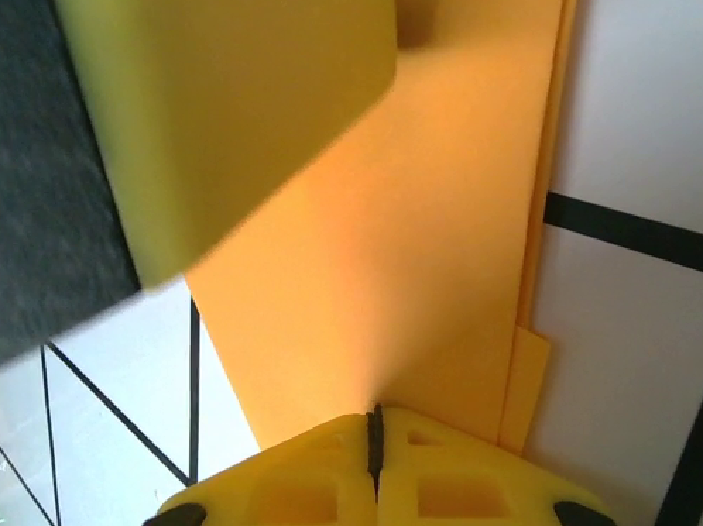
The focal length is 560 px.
distance camera to the spot at pixel (470, 41): 3 inches.
estimated depth of the spot at pixel (452, 322): 3 inches.
further back: the spot at pixel (410, 286) or the spot at pixel (24, 484): The spot at pixel (24, 484).
